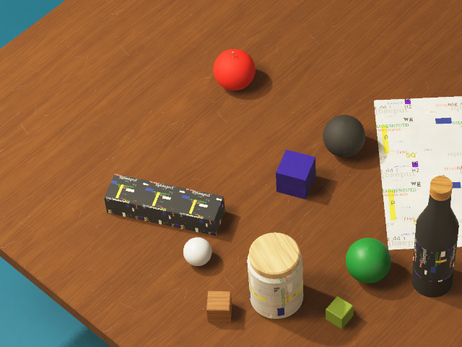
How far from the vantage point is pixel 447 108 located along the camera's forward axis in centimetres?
236.9

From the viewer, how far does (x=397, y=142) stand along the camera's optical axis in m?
2.33

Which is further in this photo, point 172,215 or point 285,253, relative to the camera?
point 172,215

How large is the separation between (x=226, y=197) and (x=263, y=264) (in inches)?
9.72

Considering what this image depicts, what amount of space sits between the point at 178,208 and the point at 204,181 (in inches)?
3.85

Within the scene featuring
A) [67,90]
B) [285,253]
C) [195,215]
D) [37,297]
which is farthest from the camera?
[37,297]

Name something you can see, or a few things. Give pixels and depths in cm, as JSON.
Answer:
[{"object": "ball", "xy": [197, 251], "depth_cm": 217.3}, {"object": "cube", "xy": [339, 312], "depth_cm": 210.5}]

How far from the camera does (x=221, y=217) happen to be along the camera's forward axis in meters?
2.25

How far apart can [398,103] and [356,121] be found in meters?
0.13

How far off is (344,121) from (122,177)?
1.165 ft

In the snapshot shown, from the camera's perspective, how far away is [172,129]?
2373 mm

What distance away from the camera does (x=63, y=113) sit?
240.6 cm

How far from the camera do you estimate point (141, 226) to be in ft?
7.40

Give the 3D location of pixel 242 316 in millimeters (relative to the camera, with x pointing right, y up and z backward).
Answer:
(16, -209, -2144)

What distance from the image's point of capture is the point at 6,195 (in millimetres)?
2307

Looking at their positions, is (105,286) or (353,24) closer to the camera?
(105,286)

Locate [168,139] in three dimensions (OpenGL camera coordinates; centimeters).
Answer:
(-10.0, 5.4, -235.9)

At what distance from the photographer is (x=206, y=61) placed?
8.075 feet
